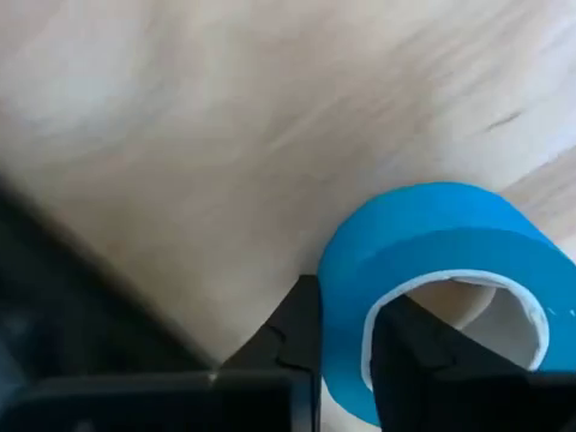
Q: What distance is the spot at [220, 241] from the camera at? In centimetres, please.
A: roughly 9.2 centimetres
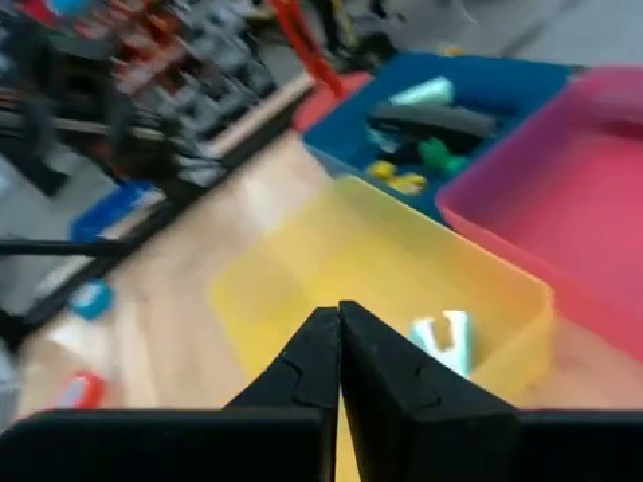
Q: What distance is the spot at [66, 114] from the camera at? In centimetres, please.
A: roughly 45.7 centimetres
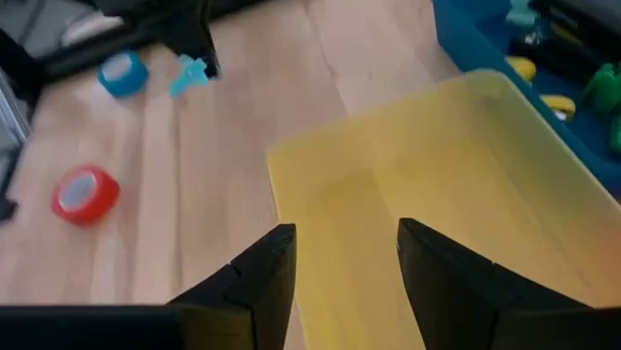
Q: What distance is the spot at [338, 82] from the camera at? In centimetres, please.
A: roughly 38.5 centimetres
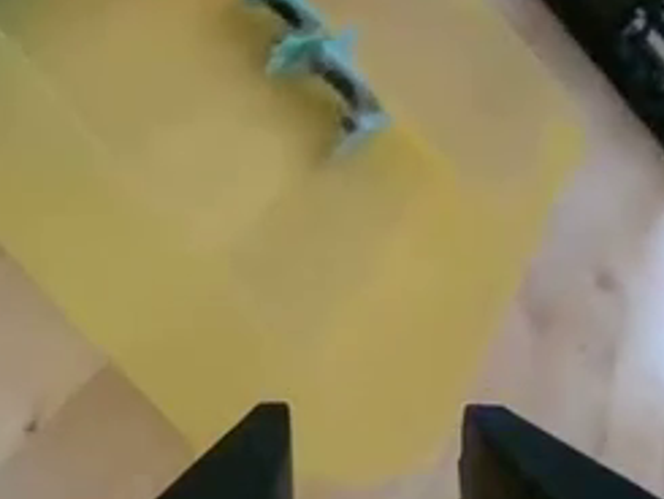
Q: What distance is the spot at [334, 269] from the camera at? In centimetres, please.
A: roughly 35.0 centimetres
